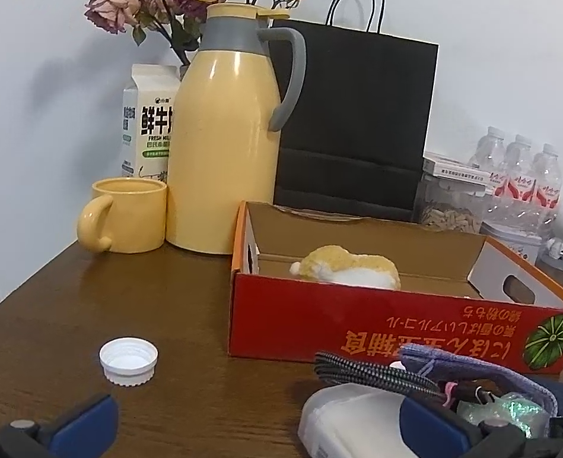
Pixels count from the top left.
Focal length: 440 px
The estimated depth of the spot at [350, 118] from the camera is 645 millimetres.
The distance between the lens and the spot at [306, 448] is 228 millimetres.
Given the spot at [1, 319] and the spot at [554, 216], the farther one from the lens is the spot at [554, 216].
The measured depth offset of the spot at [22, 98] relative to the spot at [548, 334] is 399 millimetres.
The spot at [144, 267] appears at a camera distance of 480 millimetres.
